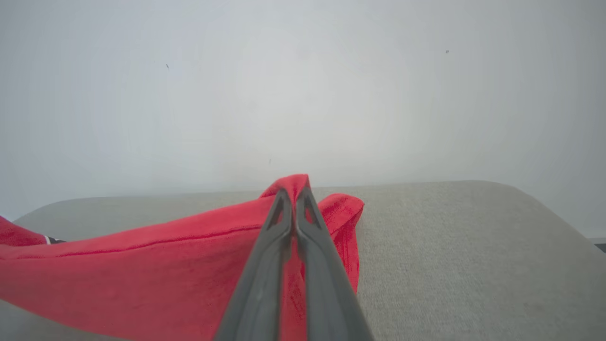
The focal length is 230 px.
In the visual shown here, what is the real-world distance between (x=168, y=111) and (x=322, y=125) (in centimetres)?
36.7

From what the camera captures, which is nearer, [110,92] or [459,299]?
[459,299]

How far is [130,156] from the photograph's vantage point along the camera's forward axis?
0.62m

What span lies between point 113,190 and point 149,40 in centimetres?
44.6

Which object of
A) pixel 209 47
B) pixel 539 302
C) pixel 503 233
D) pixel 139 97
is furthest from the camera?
pixel 139 97

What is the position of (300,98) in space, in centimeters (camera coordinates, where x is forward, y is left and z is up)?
(49.6, 0.7, 19.4)

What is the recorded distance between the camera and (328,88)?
18.88 inches

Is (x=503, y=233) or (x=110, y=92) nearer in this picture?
(x=503, y=233)

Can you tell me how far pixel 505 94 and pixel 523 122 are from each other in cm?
7.4

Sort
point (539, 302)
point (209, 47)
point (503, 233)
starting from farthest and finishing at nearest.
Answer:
point (209, 47) → point (503, 233) → point (539, 302)

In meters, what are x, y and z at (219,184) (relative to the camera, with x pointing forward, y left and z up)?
(0.621, 0.226, 0.012)

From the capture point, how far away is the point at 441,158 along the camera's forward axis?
510 mm

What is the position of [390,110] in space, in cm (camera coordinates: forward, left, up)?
(48.2, -18.0, 16.4)

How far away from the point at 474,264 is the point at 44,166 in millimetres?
1086

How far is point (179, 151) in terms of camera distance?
59.3cm

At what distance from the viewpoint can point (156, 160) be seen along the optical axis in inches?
24.17

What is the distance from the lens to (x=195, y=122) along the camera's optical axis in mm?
552

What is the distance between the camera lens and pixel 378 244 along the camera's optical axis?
0.947ft

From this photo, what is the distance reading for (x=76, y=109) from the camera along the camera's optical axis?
57.8 centimetres

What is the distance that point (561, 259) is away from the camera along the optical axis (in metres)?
0.24

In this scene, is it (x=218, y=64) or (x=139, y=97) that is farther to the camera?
(x=139, y=97)

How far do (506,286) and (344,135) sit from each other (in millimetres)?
382

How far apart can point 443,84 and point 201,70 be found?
0.50m
